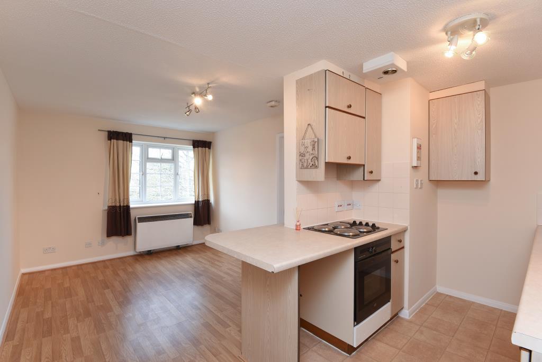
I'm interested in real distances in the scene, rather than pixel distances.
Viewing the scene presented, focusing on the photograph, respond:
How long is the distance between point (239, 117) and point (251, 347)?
3319mm

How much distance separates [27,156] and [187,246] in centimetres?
295

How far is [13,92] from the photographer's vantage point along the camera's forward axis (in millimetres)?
2965

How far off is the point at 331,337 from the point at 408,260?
1085 millimetres

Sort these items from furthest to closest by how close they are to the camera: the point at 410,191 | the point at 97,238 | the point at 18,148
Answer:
the point at 97,238
the point at 18,148
the point at 410,191

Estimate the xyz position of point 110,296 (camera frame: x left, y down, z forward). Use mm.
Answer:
(1894, 1371, 3047)

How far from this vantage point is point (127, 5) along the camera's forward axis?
147 centimetres

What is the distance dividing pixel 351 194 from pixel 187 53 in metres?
2.20

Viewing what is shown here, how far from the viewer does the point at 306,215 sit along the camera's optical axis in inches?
96.7

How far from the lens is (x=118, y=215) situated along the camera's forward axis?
443cm

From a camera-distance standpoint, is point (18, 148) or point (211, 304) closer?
point (211, 304)

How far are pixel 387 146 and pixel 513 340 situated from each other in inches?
83.2

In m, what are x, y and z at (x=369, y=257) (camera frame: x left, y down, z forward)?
(-0.80, 0.62, 2.08)

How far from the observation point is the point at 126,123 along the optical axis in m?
4.62

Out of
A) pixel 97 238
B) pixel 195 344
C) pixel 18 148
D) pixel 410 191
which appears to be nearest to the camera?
pixel 195 344

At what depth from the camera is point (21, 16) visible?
158 cm

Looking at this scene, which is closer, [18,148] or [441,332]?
[441,332]

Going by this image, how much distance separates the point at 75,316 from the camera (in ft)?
8.54

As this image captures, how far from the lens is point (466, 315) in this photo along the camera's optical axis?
256 centimetres

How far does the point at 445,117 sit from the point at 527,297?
228cm

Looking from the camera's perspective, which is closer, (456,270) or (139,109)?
(456,270)

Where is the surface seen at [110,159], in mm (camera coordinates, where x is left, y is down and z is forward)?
(2715, -359, 4367)

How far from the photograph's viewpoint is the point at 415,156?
2.54 m
